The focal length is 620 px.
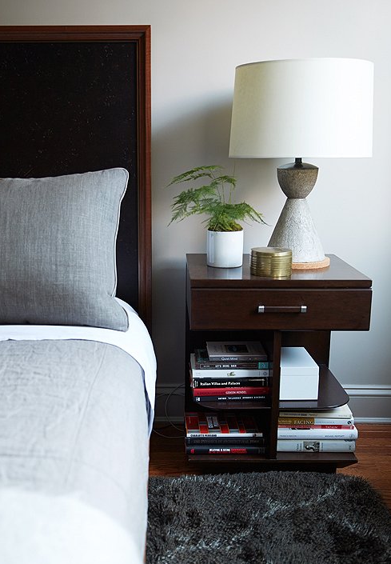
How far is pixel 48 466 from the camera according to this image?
955 millimetres

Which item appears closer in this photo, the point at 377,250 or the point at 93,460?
the point at 93,460

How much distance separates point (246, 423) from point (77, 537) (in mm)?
1367

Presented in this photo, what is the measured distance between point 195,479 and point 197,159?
115 centimetres

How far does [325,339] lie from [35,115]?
136 centimetres

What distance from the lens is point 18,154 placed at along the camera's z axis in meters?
2.26

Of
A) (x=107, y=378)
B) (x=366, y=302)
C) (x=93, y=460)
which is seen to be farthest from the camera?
(x=366, y=302)

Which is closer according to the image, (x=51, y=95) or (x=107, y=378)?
(x=107, y=378)

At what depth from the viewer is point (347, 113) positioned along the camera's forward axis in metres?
1.84

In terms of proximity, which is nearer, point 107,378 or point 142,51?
point 107,378

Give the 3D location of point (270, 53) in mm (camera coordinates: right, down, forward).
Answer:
(273, -830, 2244)

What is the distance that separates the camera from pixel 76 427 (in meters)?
1.09

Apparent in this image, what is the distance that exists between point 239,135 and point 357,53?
65 centimetres

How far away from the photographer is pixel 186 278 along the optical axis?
7.20 feet

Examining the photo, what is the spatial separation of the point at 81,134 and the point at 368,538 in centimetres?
163

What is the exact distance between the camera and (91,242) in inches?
69.5

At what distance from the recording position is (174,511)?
1.82 metres

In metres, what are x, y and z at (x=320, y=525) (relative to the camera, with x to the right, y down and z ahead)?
(0.36, 0.70, 1.76)

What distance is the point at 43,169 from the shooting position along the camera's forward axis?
7.44ft

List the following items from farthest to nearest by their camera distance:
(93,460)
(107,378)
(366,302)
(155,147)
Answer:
(155,147), (366,302), (107,378), (93,460)

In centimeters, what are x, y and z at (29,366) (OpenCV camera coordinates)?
(-37, 19, 138)

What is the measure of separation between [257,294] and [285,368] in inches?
11.6

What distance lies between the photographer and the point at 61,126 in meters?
2.25
